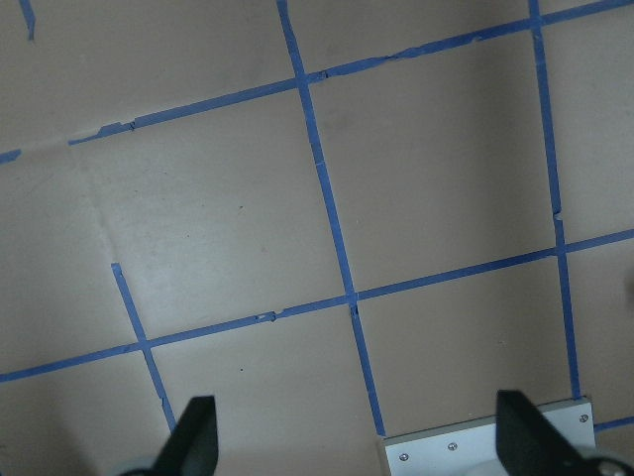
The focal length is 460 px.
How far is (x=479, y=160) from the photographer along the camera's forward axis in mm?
484

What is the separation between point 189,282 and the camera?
0.515 metres

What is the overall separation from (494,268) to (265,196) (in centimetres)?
26.5

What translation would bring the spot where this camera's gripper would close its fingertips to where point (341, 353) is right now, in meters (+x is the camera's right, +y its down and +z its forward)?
(0.014, 0.077, 0.377)

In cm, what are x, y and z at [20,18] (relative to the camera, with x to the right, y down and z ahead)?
(-29.4, -21.6, 44.9)

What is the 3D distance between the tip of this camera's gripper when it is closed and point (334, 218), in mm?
348

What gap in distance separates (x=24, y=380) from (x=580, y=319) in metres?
0.654

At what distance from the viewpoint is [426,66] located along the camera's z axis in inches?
18.16

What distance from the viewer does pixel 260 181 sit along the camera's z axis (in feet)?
1.602

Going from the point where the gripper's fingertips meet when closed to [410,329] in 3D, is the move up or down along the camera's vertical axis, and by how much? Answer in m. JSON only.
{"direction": "down", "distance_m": 0.048}

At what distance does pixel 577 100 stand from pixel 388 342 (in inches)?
12.82

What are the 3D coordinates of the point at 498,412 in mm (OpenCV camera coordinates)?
(56, 54, 142)

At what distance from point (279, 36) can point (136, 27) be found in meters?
0.141

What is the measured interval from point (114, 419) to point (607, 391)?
596mm

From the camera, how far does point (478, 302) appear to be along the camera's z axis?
0.523 metres

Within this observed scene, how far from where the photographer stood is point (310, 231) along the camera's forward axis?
19.76 inches

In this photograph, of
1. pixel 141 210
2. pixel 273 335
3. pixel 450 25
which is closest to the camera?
pixel 450 25

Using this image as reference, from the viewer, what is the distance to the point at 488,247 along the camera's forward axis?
507 mm

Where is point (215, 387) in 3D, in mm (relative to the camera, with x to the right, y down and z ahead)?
(-123, 177, 547)

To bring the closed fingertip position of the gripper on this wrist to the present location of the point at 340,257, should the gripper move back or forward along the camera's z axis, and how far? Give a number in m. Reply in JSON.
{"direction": "forward", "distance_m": 0.349}

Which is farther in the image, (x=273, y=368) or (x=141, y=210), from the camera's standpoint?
(x=273, y=368)

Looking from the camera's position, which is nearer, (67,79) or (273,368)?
(67,79)

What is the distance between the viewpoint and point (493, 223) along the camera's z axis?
1.643 feet

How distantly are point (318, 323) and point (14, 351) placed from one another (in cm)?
35.6

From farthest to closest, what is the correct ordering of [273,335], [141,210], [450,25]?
1. [273,335]
2. [141,210]
3. [450,25]

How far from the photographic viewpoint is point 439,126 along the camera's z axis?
0.476 metres
